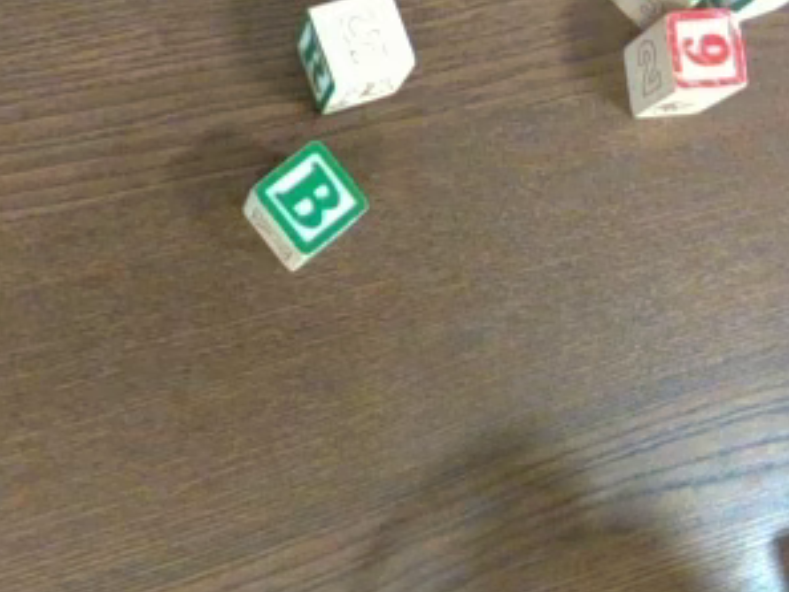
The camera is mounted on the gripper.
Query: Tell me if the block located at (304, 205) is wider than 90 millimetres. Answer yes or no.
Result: No
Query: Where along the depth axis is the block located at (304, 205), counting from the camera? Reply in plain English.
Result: It's about 290 millimetres away.
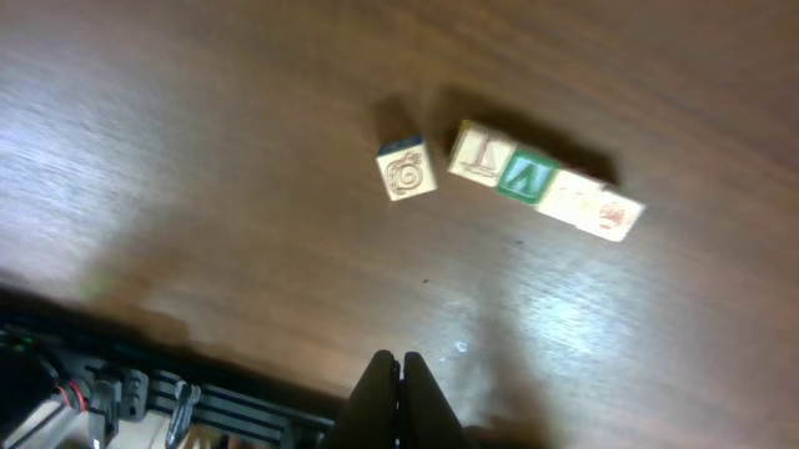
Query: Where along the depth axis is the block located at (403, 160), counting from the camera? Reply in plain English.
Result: It's about 249 millimetres away.
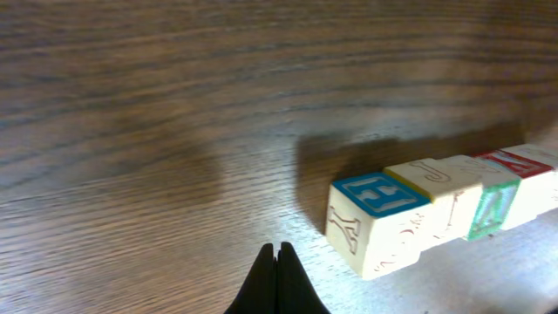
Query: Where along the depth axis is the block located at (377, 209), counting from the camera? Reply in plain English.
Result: It's about 109 millimetres away.
